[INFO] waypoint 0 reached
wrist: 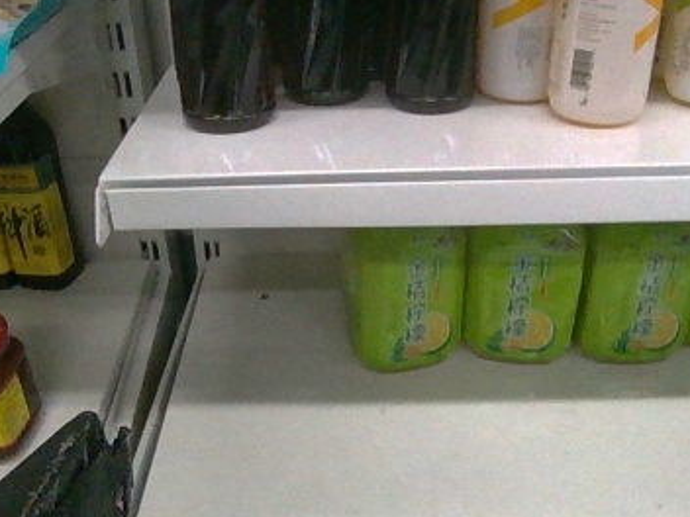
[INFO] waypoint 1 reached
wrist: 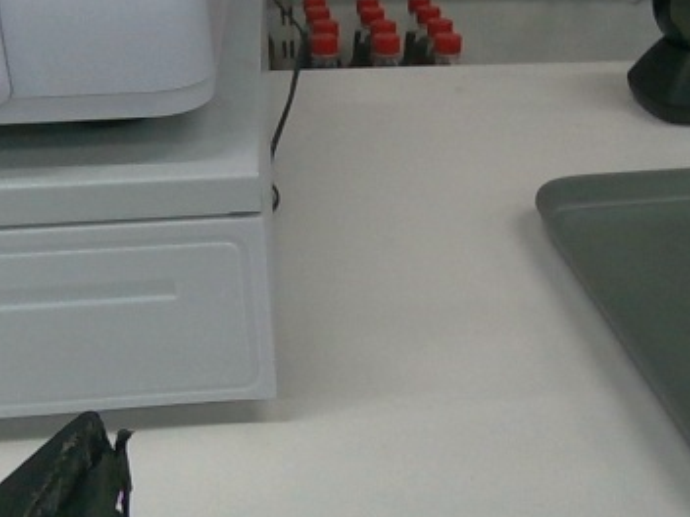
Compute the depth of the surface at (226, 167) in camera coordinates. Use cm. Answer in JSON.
{"answer_cm": 26.5}

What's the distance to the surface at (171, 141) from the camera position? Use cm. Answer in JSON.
{"answer_cm": 28.1}

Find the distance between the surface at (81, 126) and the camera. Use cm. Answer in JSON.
{"answer_cm": 29.4}

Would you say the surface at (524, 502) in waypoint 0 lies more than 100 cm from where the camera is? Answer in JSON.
{"answer": false}

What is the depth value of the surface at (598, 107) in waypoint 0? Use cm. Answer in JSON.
{"answer_cm": 51.5}

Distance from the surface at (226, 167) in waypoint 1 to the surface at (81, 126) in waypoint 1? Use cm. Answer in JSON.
{"answer_cm": 6.7}

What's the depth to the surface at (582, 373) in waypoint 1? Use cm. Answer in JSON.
{"answer_cm": 34.5}

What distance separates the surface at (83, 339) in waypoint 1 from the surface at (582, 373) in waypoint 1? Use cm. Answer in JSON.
{"answer_cm": 20.8}

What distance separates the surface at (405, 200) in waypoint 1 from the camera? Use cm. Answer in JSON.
{"answer_cm": 49.1}

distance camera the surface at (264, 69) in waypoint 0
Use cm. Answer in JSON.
{"answer_cm": 52.9}

